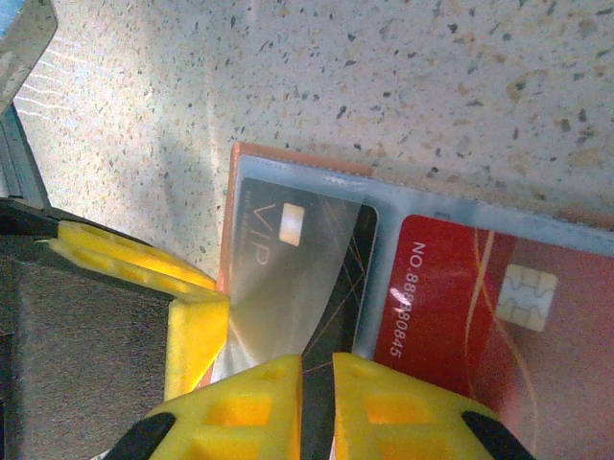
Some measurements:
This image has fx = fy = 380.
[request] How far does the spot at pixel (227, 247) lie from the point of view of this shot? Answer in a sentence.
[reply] Seen from the camera, the spot at pixel (227, 247) lies at a depth of 13.9 cm.
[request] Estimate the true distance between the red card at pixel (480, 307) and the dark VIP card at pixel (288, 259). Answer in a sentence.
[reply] A string stretched from the red card at pixel (480, 307) to the dark VIP card at pixel (288, 259) would measure 5.6 cm.
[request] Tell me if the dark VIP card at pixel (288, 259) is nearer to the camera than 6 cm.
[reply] no
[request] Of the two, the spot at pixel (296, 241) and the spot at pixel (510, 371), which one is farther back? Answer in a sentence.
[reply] Between the spot at pixel (296, 241) and the spot at pixel (510, 371), the more distant from the lens is the spot at pixel (296, 241).
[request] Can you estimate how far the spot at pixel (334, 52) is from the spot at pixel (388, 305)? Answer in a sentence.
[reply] A straight line from the spot at pixel (388, 305) to the spot at pixel (334, 52) would be 7.8 cm long.
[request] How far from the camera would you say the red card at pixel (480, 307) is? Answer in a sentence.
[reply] Along the camera's viewing axis, the red card at pixel (480, 307) is 7.7 cm out.
